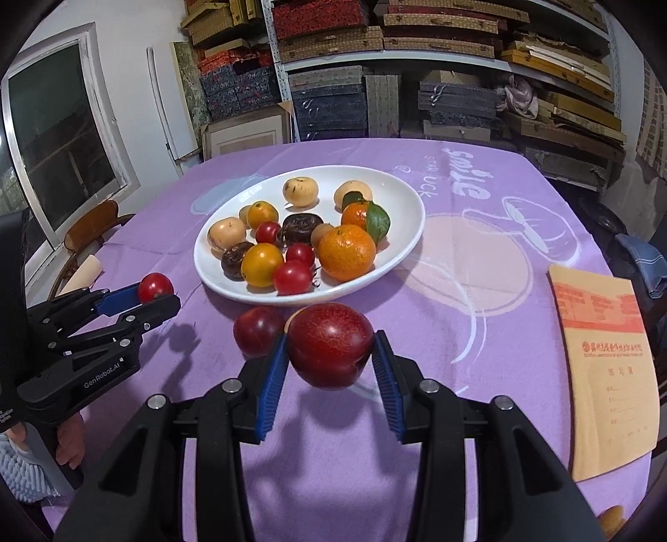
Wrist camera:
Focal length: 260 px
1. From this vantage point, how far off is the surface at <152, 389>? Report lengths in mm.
173 mm
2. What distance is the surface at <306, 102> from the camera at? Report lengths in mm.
1142 mm
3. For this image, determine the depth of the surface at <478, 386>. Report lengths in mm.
145 mm
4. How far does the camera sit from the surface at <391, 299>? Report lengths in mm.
213 mm
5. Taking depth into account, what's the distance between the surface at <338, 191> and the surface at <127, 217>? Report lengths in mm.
1002 mm
